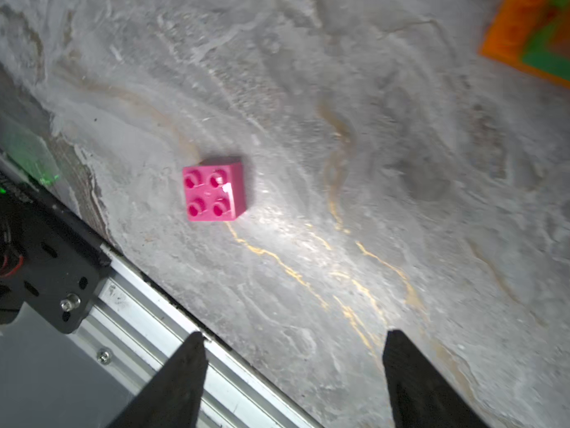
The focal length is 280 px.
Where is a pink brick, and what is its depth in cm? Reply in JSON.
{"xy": [212, 183], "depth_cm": 16.5}
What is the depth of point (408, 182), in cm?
16.4
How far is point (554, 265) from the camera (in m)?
0.16
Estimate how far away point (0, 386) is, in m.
0.25
